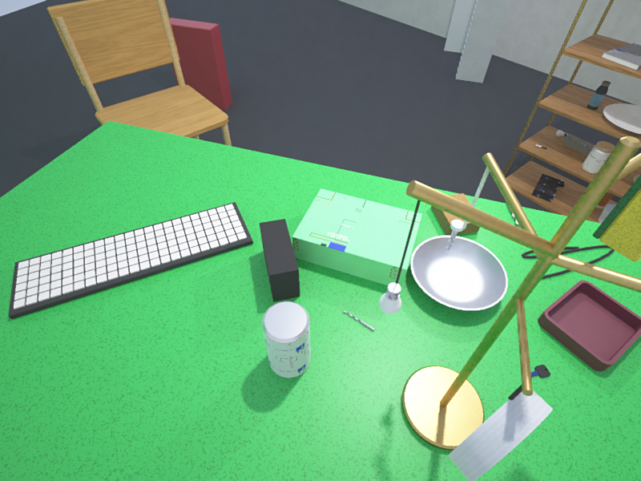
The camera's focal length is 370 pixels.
The Euclidean distance from the bowl at (459, 273) to the keyboard at (124, 258) measures 25.5 inches.
The Euclidean distance from pixel (205, 216) to the tray at (591, 325) measures 30.0 inches.
The Euclidean distance from pixel (84, 392) to pixel (94, 255) measures 10.7 inches.
The Euclidean distance from pixel (269, 325) to pixel (70, 206) measures 24.8 inches.
